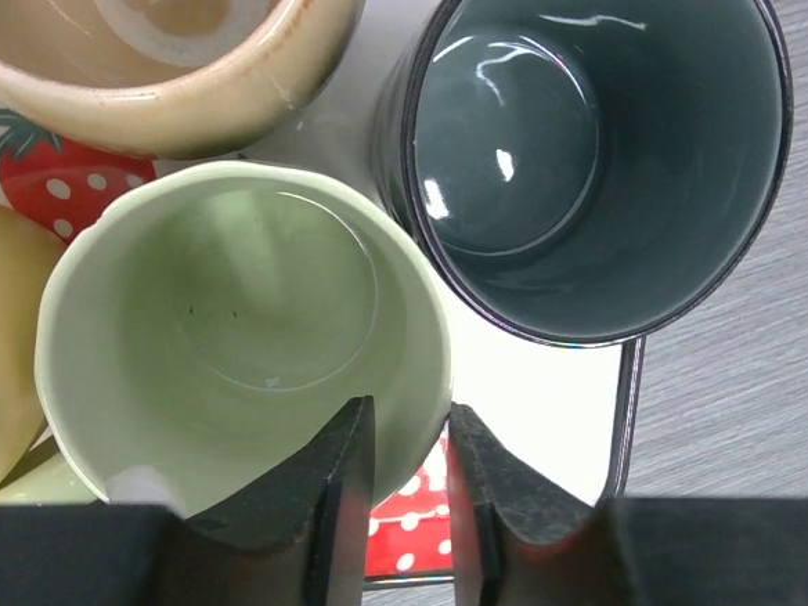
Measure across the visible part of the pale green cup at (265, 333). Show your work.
Physical span ≈ 8.2 cm
Endpoints: (37, 347), (446, 322)
Apparent span = √((446 − 37)² + (347 − 322)²) = 410 px
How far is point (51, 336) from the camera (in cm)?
11.8
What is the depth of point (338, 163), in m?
0.20
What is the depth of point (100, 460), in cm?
13.3
